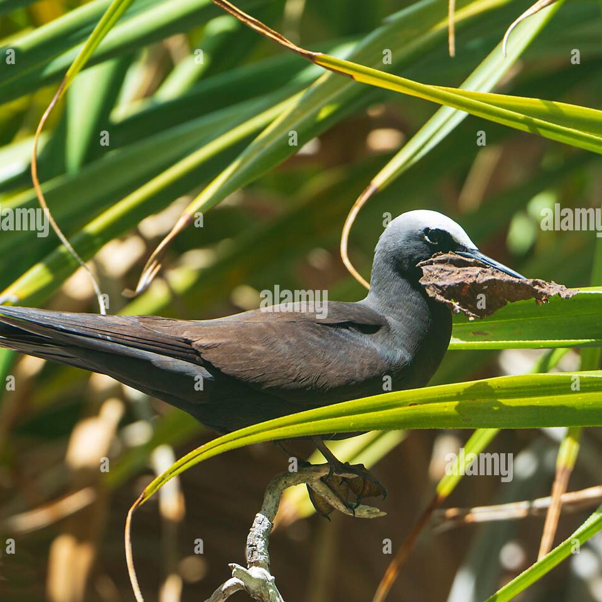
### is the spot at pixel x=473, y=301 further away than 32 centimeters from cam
Yes

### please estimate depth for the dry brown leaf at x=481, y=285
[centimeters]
71.1 centimeters

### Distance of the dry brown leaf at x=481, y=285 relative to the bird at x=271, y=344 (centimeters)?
14.5 centimeters

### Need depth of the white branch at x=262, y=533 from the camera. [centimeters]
76.5 centimeters

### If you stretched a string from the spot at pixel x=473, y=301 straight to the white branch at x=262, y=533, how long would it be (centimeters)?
19.1 centimeters

